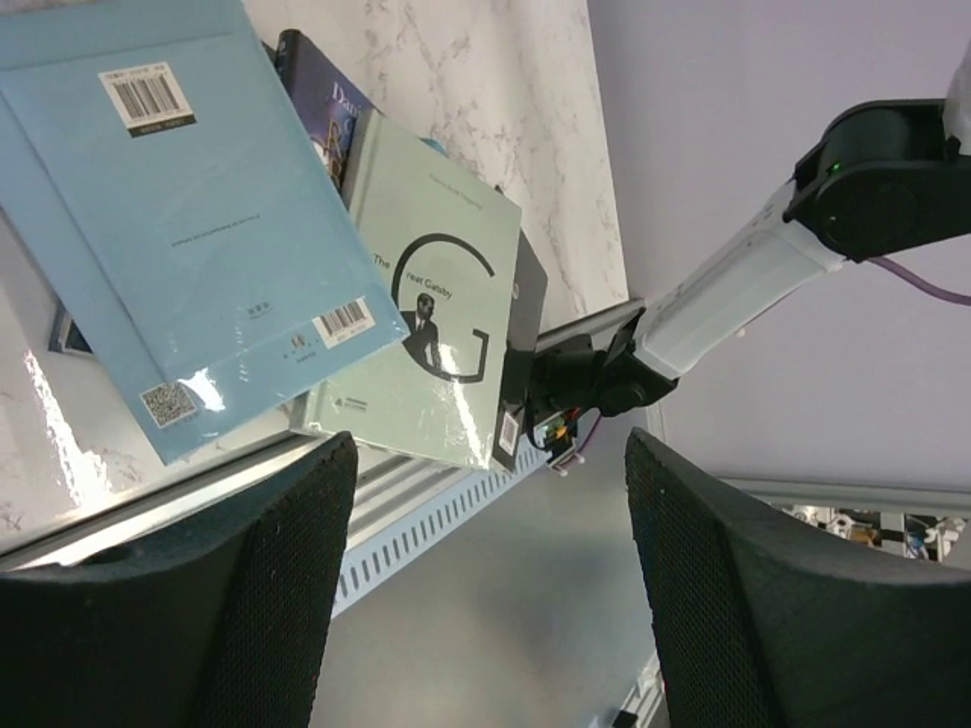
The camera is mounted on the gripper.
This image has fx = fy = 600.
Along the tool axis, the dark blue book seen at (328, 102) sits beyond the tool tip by 29 cm.
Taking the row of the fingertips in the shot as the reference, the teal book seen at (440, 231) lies above it.
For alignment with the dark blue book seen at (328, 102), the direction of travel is left.
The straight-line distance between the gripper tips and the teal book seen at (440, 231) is 30 cm.
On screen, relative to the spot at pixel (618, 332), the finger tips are lower.
